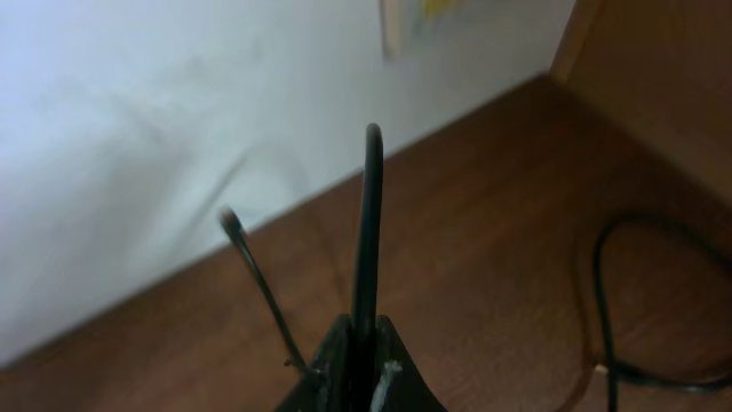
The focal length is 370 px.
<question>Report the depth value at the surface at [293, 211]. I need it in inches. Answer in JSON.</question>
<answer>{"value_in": 15.7}</answer>
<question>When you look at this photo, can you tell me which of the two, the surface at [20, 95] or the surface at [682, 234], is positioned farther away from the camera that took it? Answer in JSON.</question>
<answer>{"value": "surface at [682, 234]"}</answer>
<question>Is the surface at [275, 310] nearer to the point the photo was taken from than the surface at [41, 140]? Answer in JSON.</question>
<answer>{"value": false}</answer>
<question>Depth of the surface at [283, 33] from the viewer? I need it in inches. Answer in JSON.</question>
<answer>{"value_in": 9.8}</answer>
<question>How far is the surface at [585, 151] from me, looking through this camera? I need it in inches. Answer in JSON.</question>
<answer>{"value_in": 16.0}</answer>
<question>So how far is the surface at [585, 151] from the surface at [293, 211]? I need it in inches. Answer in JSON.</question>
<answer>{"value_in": 12.8}</answer>
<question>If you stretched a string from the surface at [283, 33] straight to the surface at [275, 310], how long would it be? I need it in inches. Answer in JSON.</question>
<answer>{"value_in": 9.3}</answer>
